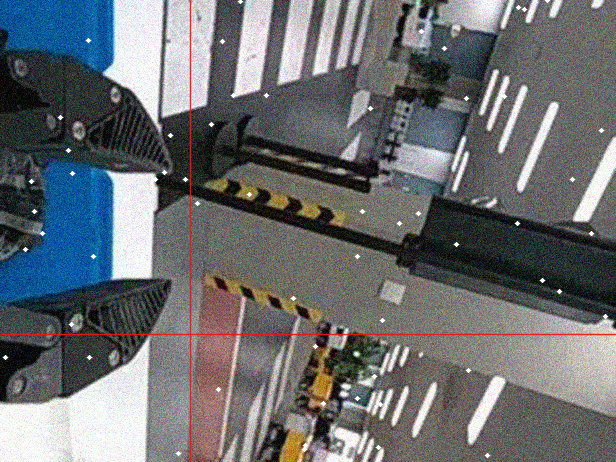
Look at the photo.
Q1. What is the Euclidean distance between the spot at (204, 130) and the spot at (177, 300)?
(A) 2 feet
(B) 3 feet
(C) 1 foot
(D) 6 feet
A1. (B)

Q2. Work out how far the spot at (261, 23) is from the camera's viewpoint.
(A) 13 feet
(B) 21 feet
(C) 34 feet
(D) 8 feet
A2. (D)

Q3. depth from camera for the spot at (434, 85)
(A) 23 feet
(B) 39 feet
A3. (B)

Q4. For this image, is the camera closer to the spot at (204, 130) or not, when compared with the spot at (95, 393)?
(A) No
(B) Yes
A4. (A)

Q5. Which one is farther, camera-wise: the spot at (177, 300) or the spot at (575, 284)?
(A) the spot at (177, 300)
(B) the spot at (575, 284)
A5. (A)

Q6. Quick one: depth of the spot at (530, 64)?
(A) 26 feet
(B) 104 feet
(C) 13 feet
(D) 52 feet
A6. (A)

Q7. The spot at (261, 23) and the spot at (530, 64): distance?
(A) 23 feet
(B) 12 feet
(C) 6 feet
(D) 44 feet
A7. (A)

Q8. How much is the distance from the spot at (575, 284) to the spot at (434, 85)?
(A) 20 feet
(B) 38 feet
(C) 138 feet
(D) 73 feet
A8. (B)

